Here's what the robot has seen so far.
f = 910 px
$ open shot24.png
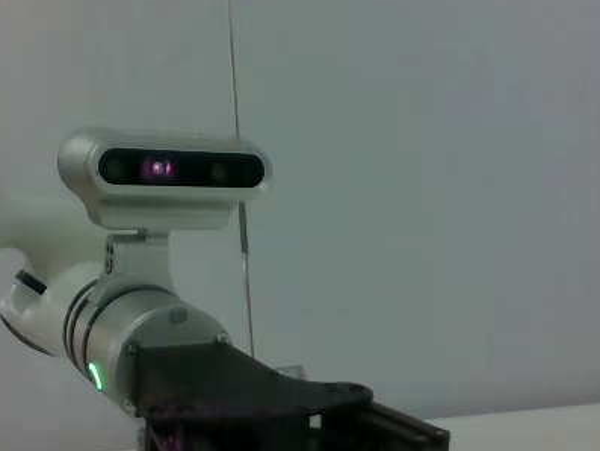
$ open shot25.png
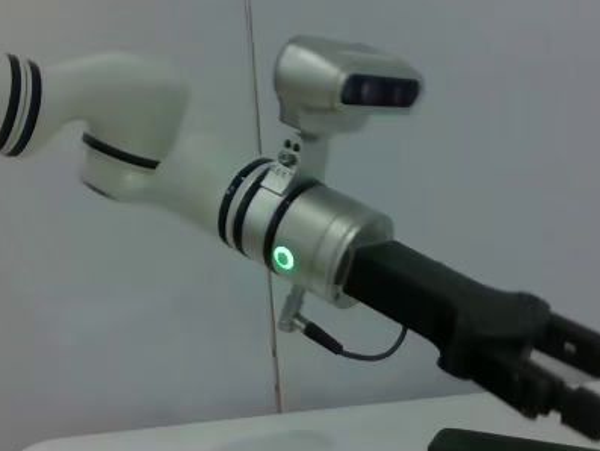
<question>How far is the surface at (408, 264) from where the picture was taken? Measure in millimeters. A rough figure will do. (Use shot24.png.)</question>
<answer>785 mm.</answer>
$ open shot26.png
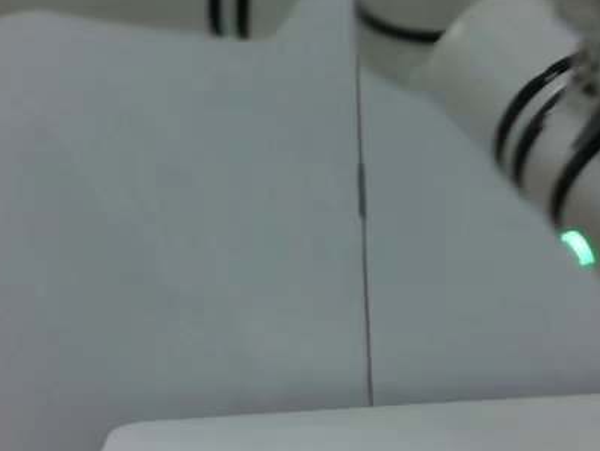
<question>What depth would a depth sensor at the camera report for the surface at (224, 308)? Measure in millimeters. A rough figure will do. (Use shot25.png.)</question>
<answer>771 mm.</answer>
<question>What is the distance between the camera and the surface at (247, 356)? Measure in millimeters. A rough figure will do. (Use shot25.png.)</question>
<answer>781 mm.</answer>
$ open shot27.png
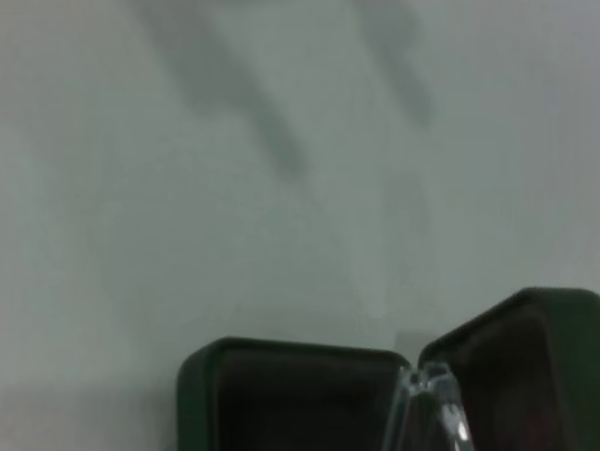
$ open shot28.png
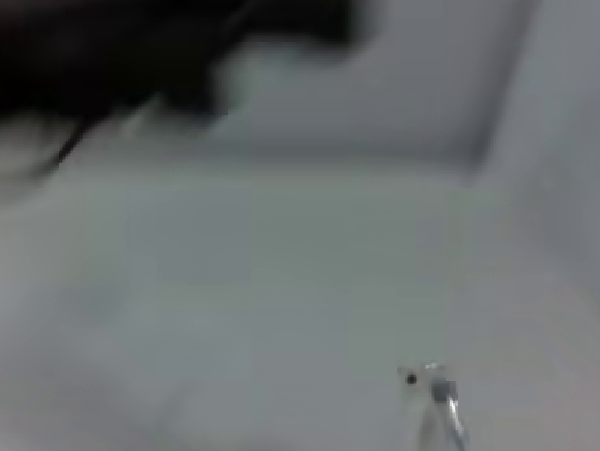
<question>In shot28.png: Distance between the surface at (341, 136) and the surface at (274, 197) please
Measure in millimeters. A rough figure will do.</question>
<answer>107 mm.</answer>
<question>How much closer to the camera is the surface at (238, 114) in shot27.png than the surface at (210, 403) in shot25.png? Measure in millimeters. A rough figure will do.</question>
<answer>528 mm.</answer>
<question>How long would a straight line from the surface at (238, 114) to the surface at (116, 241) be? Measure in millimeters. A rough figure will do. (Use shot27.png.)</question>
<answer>57 mm.</answer>
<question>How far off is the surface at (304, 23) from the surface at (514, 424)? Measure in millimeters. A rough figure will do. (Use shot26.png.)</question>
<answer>351 mm.</answer>
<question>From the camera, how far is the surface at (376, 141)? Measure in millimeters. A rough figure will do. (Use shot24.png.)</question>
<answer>764 mm.</answer>
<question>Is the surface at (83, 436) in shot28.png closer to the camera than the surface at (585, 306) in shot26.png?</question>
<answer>Yes.</answer>
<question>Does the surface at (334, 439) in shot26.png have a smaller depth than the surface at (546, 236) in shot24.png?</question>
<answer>Yes.</answer>
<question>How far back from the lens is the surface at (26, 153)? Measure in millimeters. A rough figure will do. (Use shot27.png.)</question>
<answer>213 mm.</answer>
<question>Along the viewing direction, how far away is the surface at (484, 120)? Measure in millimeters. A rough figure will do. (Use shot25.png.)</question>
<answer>770 mm.</answer>
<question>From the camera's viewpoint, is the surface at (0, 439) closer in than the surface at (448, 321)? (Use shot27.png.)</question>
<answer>Yes.</answer>
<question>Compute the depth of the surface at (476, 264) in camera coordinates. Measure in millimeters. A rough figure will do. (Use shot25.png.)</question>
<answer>791 mm.</answer>
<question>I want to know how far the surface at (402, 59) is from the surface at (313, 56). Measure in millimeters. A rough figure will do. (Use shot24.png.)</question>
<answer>73 mm.</answer>
